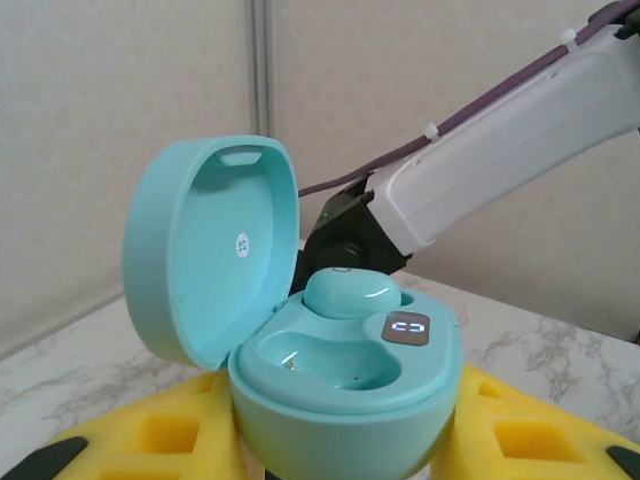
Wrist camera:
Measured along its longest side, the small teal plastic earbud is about 0.02 m.
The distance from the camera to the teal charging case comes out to 0.08 m.
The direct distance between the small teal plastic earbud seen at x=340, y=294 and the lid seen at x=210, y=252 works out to 0.03 m.
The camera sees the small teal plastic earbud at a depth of 0.10 m.
